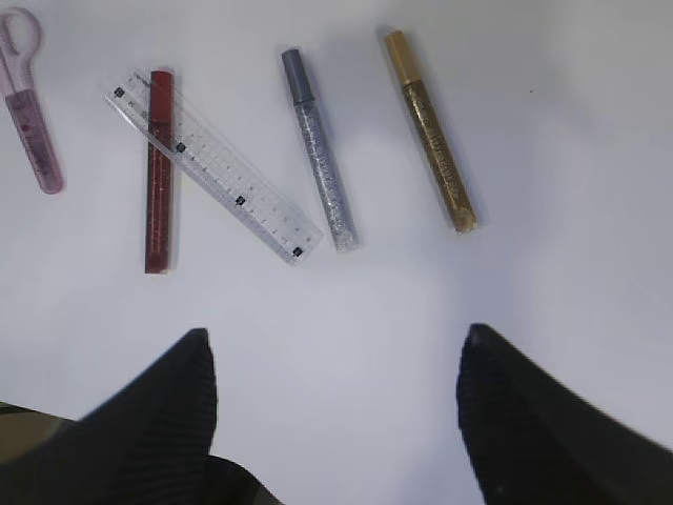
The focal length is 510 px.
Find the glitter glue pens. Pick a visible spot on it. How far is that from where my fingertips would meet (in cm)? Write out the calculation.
Where the fingertips would meet: at (333, 340), depth ~ 12.1 cm
Glitter glue pens: at (319, 147), depth ~ 32.2 cm
Ahead = object depth - fingertip depth = 32.2 - 12.1 = 20.1 cm
Right of the fingertips ~ -1.1 cm
Down from the fingertips ~ -7.8 cm
Distance = sqrt(ahead**2 + right**2 + down**2) = sqrt(20.1**2 + (-1.1)**2 + (-7.8)**2) = 21.6 cm
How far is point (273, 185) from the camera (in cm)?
33.8
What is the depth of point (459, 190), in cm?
31.7
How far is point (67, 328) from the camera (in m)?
0.360
